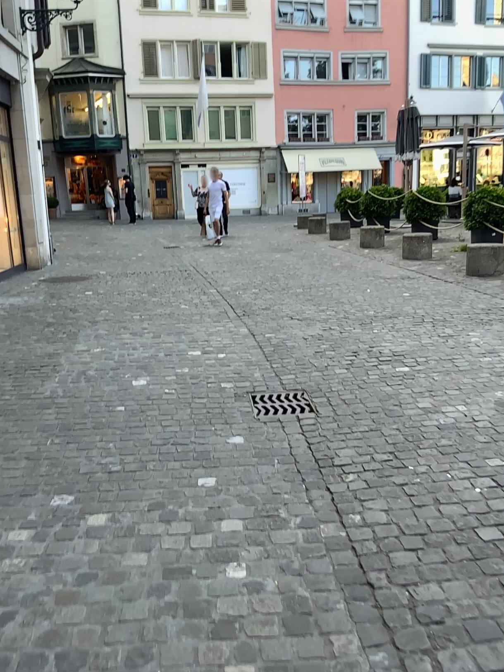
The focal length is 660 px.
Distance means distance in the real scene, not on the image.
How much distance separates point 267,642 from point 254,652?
2.2 inches

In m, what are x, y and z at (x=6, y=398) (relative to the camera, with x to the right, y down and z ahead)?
(-1.58, 0.40, 4.26)

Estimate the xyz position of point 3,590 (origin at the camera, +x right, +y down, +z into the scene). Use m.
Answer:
(-0.83, 0.85, 2.22)

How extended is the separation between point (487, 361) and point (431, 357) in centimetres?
39

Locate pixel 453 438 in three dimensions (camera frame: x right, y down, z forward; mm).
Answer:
(1035, 527, 3384)

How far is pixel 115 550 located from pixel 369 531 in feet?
3.15

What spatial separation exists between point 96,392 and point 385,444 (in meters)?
1.99

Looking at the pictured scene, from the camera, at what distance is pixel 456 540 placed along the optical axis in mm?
2420

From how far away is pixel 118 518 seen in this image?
2.69 meters

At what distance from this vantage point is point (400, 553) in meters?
2.37

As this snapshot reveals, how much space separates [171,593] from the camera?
2.17 meters

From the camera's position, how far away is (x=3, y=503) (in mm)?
2845

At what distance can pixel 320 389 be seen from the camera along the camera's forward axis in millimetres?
4322

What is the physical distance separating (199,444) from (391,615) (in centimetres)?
162

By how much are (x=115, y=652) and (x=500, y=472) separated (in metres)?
1.86

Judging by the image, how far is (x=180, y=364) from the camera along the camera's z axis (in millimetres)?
4980

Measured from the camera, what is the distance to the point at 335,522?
2614 mm

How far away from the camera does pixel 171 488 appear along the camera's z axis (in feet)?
9.72
